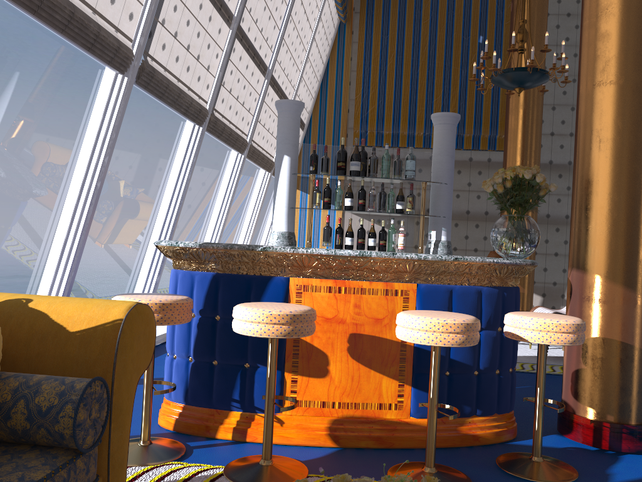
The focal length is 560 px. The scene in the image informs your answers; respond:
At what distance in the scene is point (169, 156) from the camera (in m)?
26.1

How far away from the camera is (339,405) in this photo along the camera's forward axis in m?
3.02

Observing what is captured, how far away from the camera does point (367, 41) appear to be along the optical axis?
31.2 ft

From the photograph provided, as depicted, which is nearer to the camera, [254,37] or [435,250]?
[435,250]

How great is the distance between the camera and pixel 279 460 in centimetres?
267

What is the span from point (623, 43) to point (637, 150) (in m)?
0.62

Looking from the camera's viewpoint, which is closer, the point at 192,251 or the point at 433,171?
the point at 192,251

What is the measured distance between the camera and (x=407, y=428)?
3.04 m

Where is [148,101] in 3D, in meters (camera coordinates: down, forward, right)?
(-6.64, 25.41, -8.41)

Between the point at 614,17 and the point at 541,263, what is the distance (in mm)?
6598

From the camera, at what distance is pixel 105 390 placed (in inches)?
67.8

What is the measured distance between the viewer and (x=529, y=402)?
4174 mm

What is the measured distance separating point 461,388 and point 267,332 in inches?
50.8

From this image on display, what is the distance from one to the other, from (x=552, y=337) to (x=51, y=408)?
2.14m

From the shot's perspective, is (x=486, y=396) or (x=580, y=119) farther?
(x=580, y=119)

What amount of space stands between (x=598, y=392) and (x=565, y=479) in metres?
0.70

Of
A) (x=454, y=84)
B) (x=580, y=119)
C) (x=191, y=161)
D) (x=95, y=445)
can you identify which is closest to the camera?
(x=95, y=445)

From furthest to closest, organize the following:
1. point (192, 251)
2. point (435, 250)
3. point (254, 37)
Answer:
point (254, 37), point (435, 250), point (192, 251)

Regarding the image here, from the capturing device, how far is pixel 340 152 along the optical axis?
4.24 meters

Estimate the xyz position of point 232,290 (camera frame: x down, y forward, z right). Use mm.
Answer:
(240, 3035, -549)

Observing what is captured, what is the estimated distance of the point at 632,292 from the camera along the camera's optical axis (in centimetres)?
314

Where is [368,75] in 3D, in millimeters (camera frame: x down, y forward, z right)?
(-2924, 9503, 603)

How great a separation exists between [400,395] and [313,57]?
687 cm
